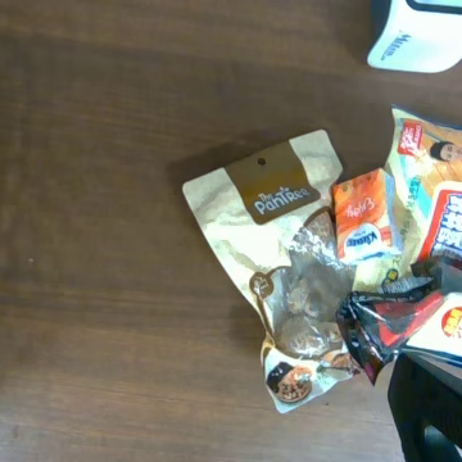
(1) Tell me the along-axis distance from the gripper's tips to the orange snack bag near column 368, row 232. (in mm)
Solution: 244 mm or so.
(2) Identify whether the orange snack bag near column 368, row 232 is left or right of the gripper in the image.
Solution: Right, judging by the image.
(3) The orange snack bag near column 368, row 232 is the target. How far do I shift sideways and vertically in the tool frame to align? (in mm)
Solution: It's 153 mm right and 83 mm down in the gripper's frame.
